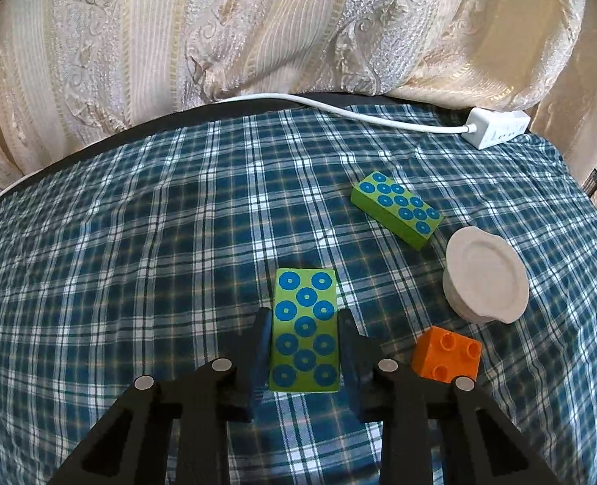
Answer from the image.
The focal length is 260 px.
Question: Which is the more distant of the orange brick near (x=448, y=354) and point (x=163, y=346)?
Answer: point (x=163, y=346)

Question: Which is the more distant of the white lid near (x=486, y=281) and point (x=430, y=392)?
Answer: white lid near (x=486, y=281)

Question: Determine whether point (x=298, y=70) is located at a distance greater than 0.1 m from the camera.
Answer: yes

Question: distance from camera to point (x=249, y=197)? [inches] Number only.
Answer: 7.1

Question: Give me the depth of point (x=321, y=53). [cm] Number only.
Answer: 22.1

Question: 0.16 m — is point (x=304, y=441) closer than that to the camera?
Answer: yes

